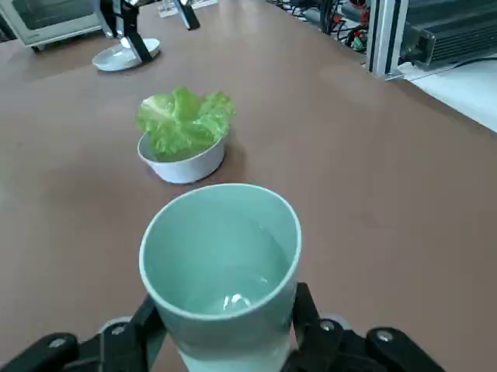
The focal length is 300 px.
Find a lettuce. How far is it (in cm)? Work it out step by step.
Pixel: (183, 123)
Opposite edges: (147, 133), (233, 108)
Size in pixels = sqrt((233 - 147)^2 + (133 - 108)^2) = 90 px
Physical size ≈ 12.5 cm
Distance = focal length * physical size / size in pixels = 300 * 12.5 / 90 = 41.7 cm
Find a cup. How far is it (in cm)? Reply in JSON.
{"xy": [220, 249], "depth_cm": 16.5}
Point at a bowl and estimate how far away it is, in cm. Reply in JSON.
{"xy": [187, 170], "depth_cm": 37.1}
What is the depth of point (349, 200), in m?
0.333
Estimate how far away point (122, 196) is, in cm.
40.1
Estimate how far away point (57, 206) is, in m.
0.409
